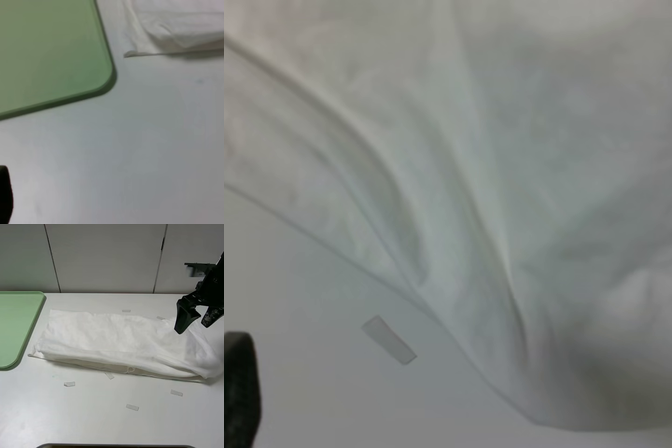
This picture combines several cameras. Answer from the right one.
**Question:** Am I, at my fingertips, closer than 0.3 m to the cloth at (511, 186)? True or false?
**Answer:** True.

